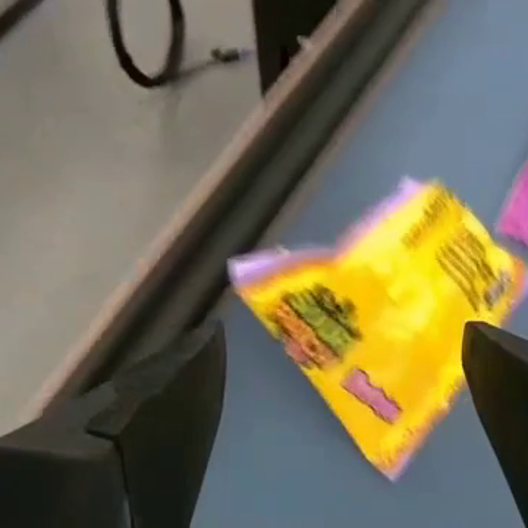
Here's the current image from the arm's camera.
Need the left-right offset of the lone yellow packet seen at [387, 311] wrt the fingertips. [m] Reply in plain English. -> Relative to the jaws, the side-to-side position of the lone yellow packet seen at [387, 311] is 0.013 m to the right.
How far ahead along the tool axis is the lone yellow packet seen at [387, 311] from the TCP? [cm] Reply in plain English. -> Measured along the approach axis, the fingertips are short of the lone yellow packet seen at [387, 311] by 2.6 cm.
